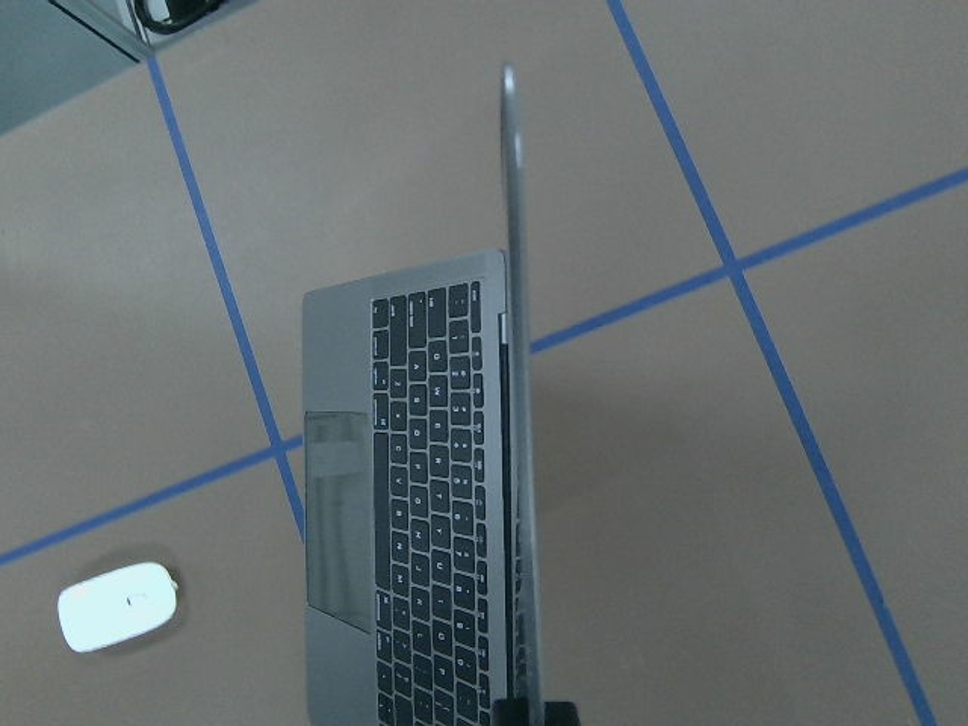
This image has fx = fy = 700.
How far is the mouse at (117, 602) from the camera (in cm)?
61.9
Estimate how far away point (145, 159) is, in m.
0.647
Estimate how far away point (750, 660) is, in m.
0.512
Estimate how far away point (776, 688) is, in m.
0.507
